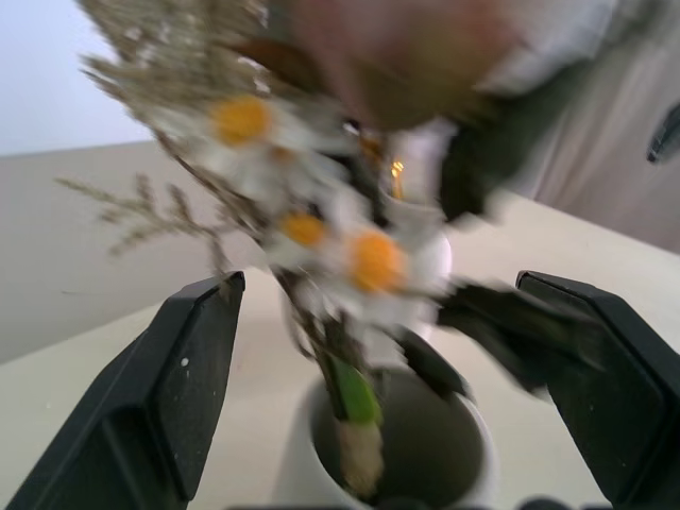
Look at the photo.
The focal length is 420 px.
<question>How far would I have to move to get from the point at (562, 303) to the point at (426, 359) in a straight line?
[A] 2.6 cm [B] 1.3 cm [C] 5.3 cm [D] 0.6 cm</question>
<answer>[C]</answer>
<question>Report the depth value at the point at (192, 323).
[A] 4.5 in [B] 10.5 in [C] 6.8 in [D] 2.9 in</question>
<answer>[D]</answer>
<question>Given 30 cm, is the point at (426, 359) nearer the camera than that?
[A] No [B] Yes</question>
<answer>[B]</answer>
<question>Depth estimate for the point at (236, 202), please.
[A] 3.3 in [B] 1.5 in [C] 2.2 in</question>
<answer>[A]</answer>
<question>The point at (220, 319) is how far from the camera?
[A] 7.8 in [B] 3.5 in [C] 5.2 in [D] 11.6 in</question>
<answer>[B]</answer>
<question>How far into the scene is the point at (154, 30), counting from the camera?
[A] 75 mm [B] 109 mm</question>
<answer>[A]</answer>
